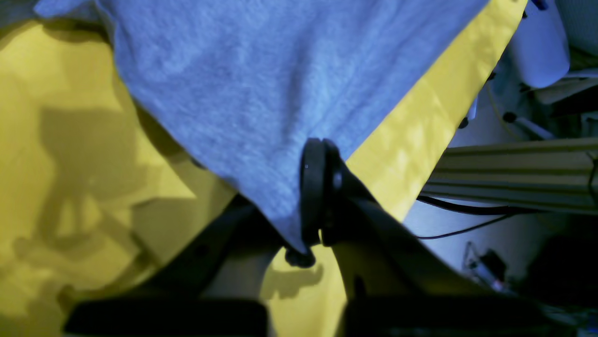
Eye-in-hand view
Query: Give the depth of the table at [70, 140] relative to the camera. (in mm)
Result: Approximately 138 mm.
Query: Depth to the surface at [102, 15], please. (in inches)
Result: Approximately 5.0 in.
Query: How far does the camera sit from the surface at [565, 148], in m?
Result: Approximately 0.267 m.
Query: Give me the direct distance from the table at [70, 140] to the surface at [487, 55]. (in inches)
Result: Approximately 17.2 in.
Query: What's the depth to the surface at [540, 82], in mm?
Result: Approximately 921 mm.
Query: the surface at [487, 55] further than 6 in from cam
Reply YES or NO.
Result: YES.
